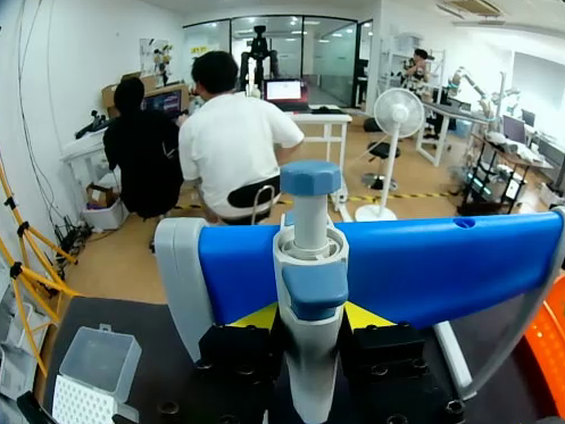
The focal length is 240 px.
Looking at the surface at (x=125, y=247) and the pipette @ (x=310, y=255), what sits nearer the lens is the pipette @ (x=310, y=255).
Of the surface at (x=412, y=242) and the surface at (x=429, y=179), the one nearer the lens is the surface at (x=412, y=242).
From the viewpoint of this photo, the surface at (x=465, y=130) is 333.2 cm away.
Out of the surface at (x=234, y=19) and the surface at (x=190, y=234), the one further from the camera is the surface at (x=234, y=19).
Measured from the camera, the surface at (x=435, y=242) is 9.8 cm away.
